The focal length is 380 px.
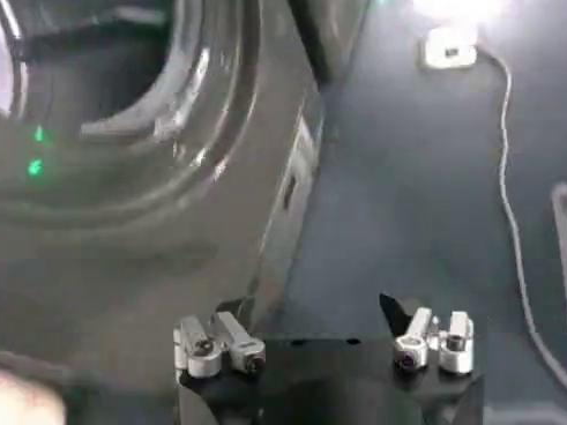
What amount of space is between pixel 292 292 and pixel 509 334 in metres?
0.378

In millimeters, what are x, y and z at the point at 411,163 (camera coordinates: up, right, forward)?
(102, 268, 783)

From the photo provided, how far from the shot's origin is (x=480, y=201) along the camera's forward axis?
69.6 cm

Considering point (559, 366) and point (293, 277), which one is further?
point (293, 277)

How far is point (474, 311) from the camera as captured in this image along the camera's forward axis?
23.90 inches

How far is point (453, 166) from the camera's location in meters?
0.749

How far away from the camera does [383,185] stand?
783 millimetres

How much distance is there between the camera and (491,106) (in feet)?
2.559

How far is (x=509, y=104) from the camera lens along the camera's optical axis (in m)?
0.768

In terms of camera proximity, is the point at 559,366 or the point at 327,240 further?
the point at 327,240

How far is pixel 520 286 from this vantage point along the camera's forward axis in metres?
0.600

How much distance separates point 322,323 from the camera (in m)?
0.692

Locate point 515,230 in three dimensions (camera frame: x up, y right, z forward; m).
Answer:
(-0.032, 0.410, 0.649)

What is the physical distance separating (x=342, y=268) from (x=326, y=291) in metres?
0.054

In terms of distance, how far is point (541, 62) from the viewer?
78.5cm

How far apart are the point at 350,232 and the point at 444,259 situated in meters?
0.184

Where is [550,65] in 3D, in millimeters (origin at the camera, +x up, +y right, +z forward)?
(311, 564, 775)

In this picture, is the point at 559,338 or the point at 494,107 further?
the point at 494,107

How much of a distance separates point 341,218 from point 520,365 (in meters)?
0.396

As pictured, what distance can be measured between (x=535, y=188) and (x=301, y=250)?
452 millimetres

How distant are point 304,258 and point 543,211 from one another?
0.445 metres
